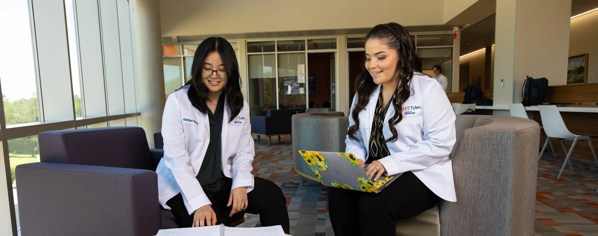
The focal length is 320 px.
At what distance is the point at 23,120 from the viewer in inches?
91.1

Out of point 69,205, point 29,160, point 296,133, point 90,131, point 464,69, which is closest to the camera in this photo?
point 69,205

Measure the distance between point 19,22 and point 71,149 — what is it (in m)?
1.51

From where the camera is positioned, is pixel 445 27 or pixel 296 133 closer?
pixel 296 133

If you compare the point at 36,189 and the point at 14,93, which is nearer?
the point at 36,189

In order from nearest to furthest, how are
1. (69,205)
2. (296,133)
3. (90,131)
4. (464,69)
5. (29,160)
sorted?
1. (69,205)
2. (90,131)
3. (29,160)
4. (296,133)
5. (464,69)

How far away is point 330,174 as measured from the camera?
57.4 inches

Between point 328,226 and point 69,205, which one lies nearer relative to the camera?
point 69,205

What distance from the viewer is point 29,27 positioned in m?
2.48

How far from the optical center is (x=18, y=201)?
1460 millimetres

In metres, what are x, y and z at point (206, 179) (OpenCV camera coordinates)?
(-0.45, 0.30, 1.57)

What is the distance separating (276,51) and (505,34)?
5.95m

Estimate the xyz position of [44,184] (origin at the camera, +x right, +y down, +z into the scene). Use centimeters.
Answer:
(-111, 29, 140)

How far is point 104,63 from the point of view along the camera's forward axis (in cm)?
405

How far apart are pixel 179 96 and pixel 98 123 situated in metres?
2.60

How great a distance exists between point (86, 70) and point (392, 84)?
11.1 ft

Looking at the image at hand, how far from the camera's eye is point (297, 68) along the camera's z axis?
9773 mm

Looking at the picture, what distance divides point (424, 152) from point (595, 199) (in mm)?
2868

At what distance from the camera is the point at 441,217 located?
1481 mm

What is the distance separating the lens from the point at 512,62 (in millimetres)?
5605

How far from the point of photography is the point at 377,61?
1.56m

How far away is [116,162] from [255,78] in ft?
27.1

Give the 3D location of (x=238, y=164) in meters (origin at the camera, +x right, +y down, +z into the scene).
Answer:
(-0.31, 0.24, 1.64)
